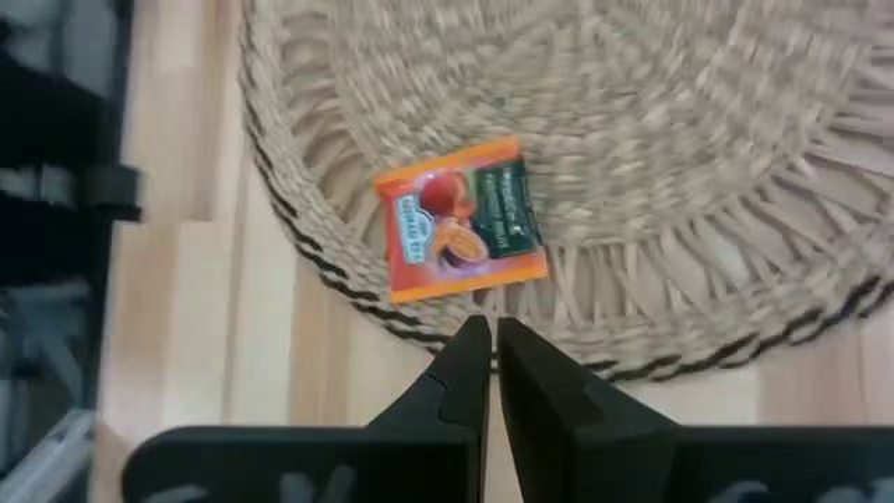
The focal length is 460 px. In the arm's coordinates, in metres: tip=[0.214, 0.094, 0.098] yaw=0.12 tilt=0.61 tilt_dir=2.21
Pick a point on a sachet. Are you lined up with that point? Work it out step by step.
Sachet: pixel (461, 221)
Where the gripper would land if lowered vertically: (546, 331)
Gap right in the picture ≈ -0.036 m
Gap up in the picture ≈ 0.051 m
Picture right, in the arm's axes = (cos(yaw), sin(yaw)) = (cos(0.12), sin(0.12)) = (0.993, 0.120)
Picture up, in the arm's axes = (-sin(yaw), cos(yaw)) = (-0.120, 0.993)
Move = gap right × picture right + gap up × picture up = -0.036 × (0.993, 0.120) + 0.051 × (-0.120, 0.993) = (-0.042, 0.046) m
Target = tip + move = (0.214, 0.094) + (-0.042, 0.046) = (0.172, 0.140) m
Distance to move = √((-0.042)² + 0.046²) = 0.062 m
Lined up (within 0.02 m)? 0.062 ≥ 0.02, so no
